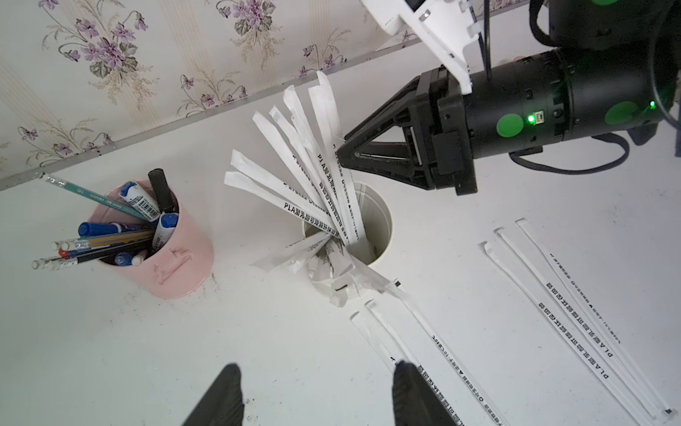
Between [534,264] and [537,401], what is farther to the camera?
[534,264]

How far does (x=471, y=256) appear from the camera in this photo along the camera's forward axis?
0.44 metres

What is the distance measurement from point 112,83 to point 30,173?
0.641 ft

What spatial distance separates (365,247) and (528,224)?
9.78 inches

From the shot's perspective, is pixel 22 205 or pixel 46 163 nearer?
pixel 22 205

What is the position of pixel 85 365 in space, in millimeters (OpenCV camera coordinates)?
(-289, 161, 360)

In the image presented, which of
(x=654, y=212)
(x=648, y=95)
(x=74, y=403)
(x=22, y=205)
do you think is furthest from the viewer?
(x=654, y=212)

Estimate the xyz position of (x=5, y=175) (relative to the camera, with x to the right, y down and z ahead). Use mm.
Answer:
(-523, -55, 477)

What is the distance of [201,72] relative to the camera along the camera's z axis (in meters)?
0.51

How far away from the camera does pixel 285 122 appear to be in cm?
27.4

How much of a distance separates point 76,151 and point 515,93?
2.024 ft

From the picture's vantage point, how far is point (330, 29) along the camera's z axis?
22.19 inches

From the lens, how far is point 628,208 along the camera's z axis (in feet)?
1.58

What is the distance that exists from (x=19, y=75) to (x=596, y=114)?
0.61 metres

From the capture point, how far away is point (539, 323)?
40.5cm

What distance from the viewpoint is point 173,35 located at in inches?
17.59

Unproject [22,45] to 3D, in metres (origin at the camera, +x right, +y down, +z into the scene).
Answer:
(-0.394, -0.194, 0.371)

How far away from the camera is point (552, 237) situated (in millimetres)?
455

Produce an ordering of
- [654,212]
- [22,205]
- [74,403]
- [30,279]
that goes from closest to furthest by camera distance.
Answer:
[74,403] < [30,279] < [22,205] < [654,212]

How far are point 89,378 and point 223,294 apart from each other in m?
0.16

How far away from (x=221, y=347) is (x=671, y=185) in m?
0.67

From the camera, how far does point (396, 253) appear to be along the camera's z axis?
436mm

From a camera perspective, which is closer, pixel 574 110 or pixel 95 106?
pixel 574 110
